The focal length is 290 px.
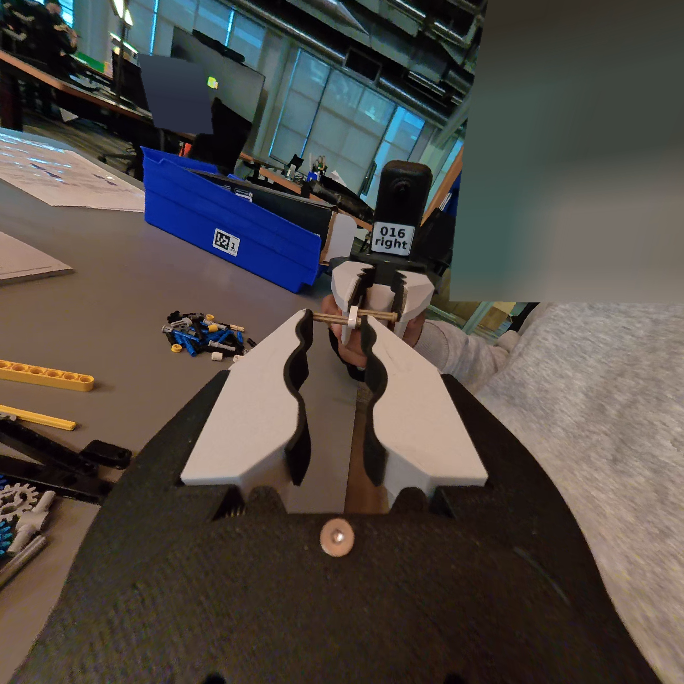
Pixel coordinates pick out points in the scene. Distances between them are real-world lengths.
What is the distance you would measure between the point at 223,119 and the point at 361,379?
245.8cm

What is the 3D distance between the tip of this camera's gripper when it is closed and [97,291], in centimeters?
25.9

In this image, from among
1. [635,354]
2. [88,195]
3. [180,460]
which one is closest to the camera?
[180,460]

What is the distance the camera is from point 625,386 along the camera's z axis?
0.186m

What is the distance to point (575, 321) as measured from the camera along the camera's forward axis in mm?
235

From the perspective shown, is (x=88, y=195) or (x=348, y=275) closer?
(x=348, y=275)

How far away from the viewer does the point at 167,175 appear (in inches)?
16.15

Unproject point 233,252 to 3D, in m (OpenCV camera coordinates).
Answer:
(-0.172, -0.141, 0.455)

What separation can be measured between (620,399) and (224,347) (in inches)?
12.05

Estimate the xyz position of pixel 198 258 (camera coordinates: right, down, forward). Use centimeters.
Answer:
(-21.3, -12.5, 42.8)

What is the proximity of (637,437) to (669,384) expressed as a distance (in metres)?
0.036

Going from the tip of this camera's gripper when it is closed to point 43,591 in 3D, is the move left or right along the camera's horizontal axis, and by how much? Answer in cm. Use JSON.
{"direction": "left", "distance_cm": 11.5}

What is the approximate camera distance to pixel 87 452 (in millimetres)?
150

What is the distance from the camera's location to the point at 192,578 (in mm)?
45

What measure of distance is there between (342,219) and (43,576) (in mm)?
483

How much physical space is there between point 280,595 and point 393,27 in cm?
553.2

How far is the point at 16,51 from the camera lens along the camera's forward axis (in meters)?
1.527

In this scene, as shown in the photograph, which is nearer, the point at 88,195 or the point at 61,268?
the point at 61,268

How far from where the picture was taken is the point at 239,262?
0.463m

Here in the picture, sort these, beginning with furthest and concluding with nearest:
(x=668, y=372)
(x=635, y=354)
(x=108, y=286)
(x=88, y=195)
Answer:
(x=88, y=195), (x=108, y=286), (x=635, y=354), (x=668, y=372)

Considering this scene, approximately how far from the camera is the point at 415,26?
11.343 ft

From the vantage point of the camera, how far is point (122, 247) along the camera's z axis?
1.171 ft

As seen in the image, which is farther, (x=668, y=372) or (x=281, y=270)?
(x=281, y=270)

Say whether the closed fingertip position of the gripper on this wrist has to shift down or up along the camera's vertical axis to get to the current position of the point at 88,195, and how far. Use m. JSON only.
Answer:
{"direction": "up", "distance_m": 0.209}

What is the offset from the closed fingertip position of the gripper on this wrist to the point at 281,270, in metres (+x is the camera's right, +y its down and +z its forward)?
(-0.096, -0.100, 0.304)

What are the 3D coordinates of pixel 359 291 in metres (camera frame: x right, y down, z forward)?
(0.012, -0.034, 0.191)

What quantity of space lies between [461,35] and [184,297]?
470.3cm
